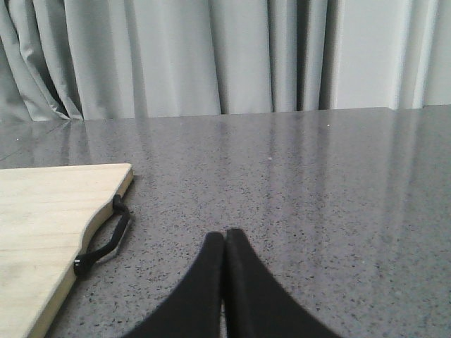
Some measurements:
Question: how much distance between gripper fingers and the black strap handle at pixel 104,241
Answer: 21.5cm

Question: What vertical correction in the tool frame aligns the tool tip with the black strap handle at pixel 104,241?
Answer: down by 9.9cm

